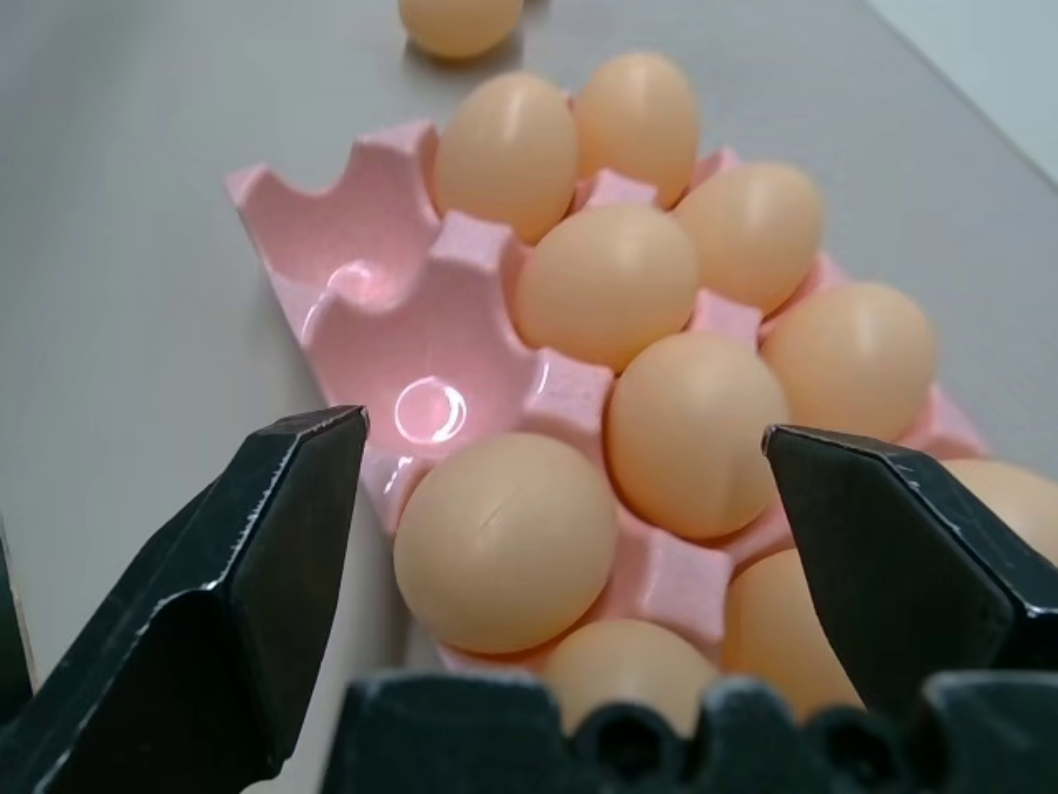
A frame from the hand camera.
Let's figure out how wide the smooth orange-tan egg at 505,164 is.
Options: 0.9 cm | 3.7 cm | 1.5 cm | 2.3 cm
3.7 cm
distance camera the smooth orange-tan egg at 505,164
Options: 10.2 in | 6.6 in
6.6 in
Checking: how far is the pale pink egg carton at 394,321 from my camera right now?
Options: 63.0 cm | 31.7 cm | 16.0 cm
16.0 cm
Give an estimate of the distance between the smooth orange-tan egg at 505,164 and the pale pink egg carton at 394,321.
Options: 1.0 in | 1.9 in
1.9 in
